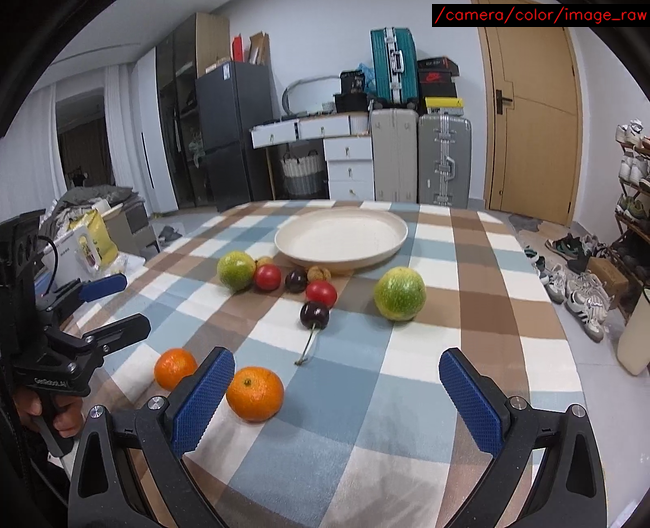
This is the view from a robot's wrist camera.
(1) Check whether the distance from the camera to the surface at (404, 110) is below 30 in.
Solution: nope
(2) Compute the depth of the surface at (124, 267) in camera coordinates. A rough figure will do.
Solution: Looks like 22 in.
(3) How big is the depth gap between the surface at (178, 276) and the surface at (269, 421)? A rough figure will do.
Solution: The gap is 8 in.
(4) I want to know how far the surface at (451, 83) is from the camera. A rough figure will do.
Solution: Maybe 44 in.
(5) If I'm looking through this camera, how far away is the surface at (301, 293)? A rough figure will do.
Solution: The camera is 11 in from the surface at (301, 293).
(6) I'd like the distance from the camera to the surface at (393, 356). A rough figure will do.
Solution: About 8 in from the camera.
